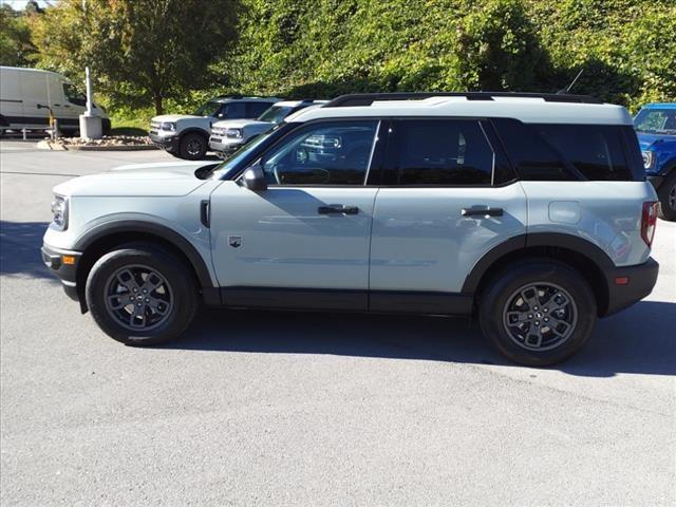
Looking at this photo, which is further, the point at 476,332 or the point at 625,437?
the point at 476,332

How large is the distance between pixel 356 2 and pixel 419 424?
26747mm

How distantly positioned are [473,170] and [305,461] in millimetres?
2333

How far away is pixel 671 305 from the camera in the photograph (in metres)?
5.86

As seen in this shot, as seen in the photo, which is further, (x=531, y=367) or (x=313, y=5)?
(x=313, y=5)

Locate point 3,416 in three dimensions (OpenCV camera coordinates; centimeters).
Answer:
(-198, 97, 371)

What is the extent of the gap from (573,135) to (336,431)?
103 inches

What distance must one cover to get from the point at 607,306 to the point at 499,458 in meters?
1.72

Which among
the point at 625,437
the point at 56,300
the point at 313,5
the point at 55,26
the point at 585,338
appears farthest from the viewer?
the point at 313,5

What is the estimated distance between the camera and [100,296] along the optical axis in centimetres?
472

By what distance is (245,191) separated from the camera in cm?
451

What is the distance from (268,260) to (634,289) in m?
2.59

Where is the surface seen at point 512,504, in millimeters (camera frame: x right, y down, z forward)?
(816, 1171, 2930)

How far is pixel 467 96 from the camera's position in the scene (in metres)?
4.73

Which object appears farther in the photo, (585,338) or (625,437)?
(585,338)

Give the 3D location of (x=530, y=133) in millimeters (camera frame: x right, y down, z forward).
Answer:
(1353, -842, 4406)

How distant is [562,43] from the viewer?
67.0ft

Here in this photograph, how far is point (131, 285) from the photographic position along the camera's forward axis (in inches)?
187

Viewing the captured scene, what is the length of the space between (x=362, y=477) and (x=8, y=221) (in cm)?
792

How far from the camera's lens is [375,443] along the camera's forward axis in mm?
3438

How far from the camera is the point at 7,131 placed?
26.8 m

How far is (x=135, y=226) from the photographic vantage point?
180 inches

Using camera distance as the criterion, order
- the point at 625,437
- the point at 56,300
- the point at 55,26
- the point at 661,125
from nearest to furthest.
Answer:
the point at 625,437 < the point at 56,300 < the point at 661,125 < the point at 55,26
